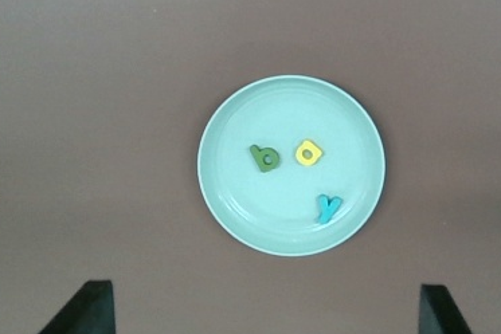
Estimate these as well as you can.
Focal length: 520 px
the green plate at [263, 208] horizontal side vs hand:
left
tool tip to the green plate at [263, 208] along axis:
406mm
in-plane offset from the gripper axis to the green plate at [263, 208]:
left 32mm and down 101mm
